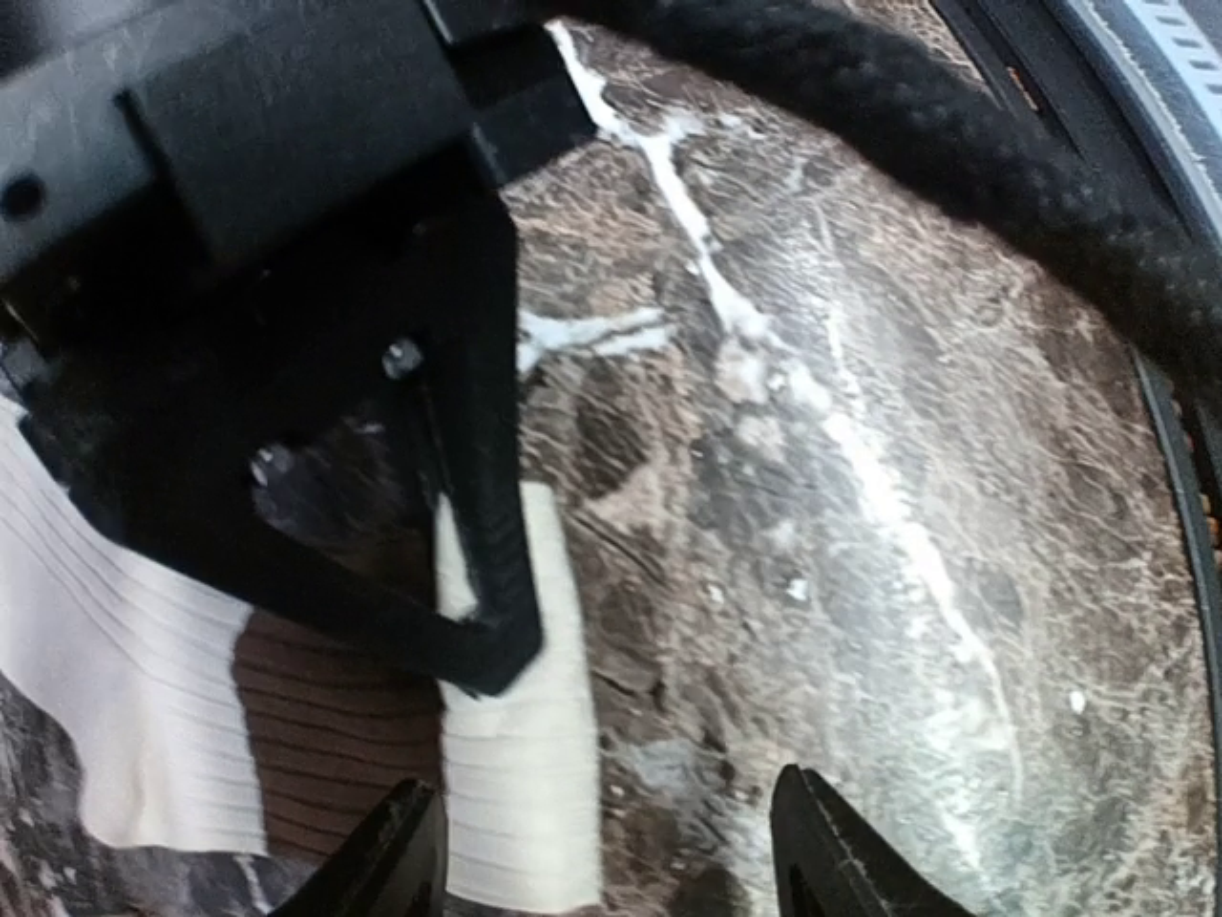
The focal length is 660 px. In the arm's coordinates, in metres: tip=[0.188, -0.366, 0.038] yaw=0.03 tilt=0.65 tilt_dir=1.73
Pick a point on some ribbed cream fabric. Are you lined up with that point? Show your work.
Ribbed cream fabric: at (520, 749)
Spot straight below the gripper: (624, 768)
Offset right in the picture: about -0.018 m
Offset up in the picture: about 0.006 m
Picture right, in the arm's axes = (cos(yaw), sin(yaw)) = (cos(0.03), sin(0.03)) = (1.000, 0.030)
Picture up, in the arm's axes = (-sin(yaw), cos(yaw)) = (-0.030, 1.000)
Move = offset right * picture right + offset up * picture up = -0.018 * (1.000, 0.030) + 0.006 * (-0.030, 1.000) = (-0.018, 0.005) m
Target = tip + move = (0.188, -0.366) + (-0.018, 0.005) = (0.170, -0.361) m
Distance to move = sqrt((-0.018)^2 + 0.005^2) = 0.019 m
Lined up (within 0.02 m)? 0.019 < 0.02, so yes
